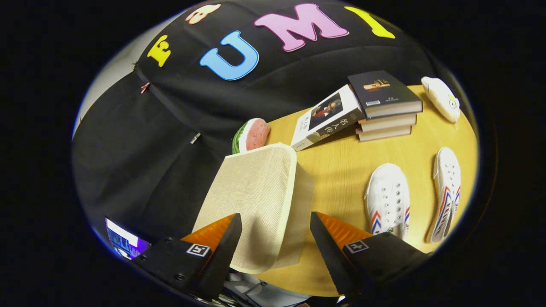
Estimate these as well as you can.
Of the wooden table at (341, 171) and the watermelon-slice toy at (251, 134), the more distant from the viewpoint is the watermelon-slice toy.
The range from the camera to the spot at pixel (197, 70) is 59cm.
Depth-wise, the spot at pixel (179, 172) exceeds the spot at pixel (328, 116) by 47cm.
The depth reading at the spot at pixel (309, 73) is 56cm.
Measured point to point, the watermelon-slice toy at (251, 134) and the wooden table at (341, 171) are 41cm apart.
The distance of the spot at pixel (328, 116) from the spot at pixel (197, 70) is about 83cm.
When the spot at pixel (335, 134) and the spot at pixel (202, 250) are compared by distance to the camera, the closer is the spot at pixel (202, 250).
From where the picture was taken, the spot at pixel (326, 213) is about 31cm away.
